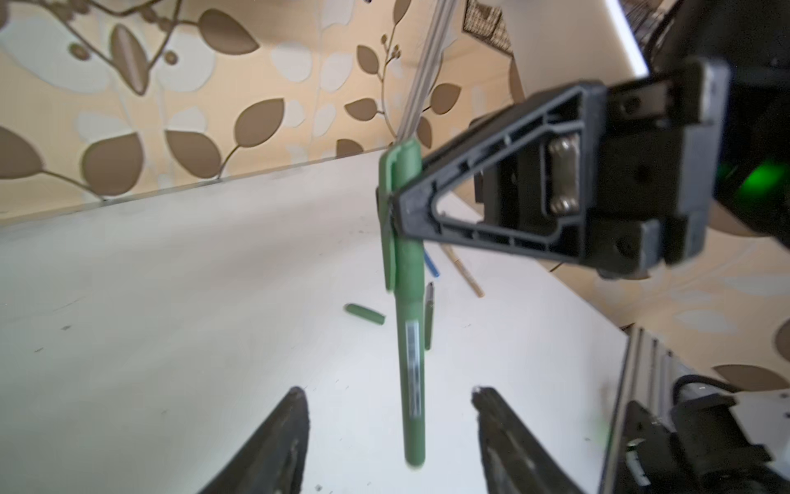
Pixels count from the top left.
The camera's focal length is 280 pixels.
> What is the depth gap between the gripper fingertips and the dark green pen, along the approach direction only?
2.3 cm
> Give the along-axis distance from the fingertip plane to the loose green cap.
25.8 cm
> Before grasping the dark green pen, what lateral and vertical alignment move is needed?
right: 0.8 cm and up: 0.4 cm
